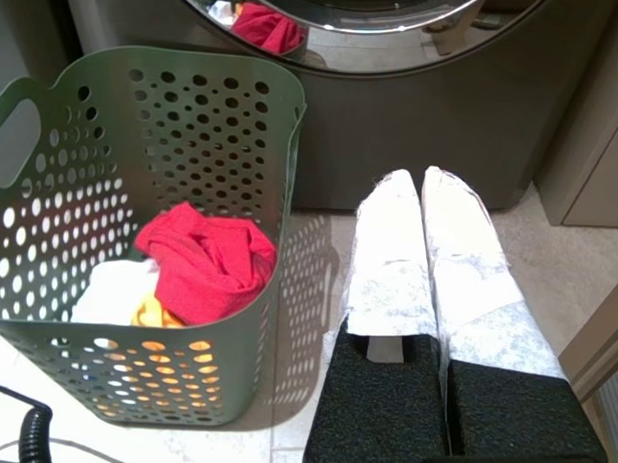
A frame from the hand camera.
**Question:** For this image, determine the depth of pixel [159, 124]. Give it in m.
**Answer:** 0.776 m

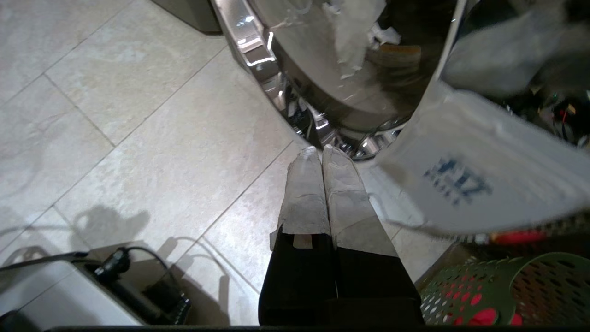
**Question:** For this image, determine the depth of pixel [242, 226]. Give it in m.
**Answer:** 0.703 m

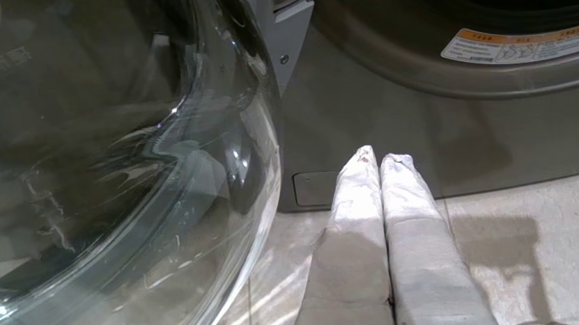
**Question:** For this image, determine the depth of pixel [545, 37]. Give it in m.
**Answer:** 0.475 m

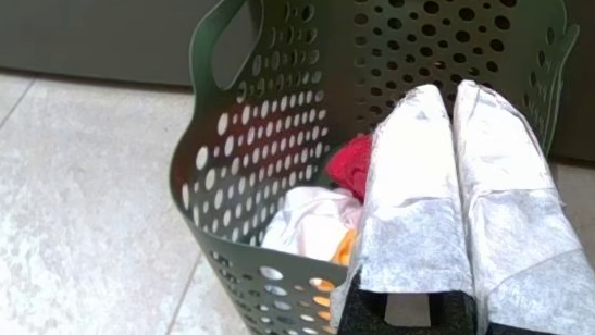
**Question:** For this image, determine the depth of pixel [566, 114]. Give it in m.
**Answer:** 0.828 m

